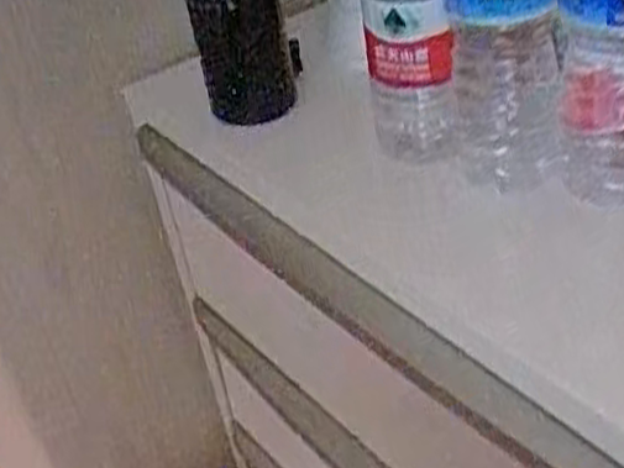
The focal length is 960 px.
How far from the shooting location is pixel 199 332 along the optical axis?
919 millimetres

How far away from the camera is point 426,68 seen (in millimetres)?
542

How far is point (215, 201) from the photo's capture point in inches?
29.14

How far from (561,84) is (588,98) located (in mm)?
16

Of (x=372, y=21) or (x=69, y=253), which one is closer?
(x=372, y=21)

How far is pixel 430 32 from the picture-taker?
51.4 cm

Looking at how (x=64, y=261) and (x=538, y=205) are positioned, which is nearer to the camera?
(x=538, y=205)

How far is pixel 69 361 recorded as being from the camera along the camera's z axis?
1.077 meters

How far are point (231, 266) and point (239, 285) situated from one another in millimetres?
29

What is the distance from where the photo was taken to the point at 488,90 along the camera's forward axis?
513mm

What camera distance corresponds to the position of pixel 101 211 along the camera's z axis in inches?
32.26

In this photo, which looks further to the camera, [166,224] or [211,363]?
[211,363]

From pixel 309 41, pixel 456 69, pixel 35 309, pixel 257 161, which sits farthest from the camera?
pixel 35 309

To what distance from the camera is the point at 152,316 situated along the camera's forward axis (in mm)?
967

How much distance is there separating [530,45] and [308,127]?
0.264m

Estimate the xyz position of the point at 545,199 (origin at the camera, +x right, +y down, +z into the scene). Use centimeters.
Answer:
(14.1, -2.1, 57.1)

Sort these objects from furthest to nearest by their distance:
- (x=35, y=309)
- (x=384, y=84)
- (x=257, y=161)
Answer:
1. (x=35, y=309)
2. (x=257, y=161)
3. (x=384, y=84)

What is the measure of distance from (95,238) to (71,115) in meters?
0.226

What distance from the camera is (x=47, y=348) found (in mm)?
1070

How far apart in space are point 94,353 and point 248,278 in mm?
322

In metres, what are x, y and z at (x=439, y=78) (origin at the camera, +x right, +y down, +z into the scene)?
(0.073, -0.089, 0.544)

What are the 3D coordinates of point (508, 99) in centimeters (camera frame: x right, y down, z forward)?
(10.6, -7.3, 51.4)

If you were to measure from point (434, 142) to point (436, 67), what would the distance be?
71 millimetres
